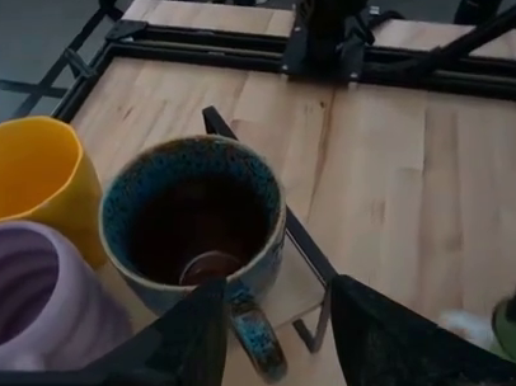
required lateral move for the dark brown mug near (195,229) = left
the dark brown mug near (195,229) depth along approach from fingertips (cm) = 15.9
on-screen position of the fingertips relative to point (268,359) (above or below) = above
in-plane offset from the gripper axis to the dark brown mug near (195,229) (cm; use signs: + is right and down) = -4.6, 4.0
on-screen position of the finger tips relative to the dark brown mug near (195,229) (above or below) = below
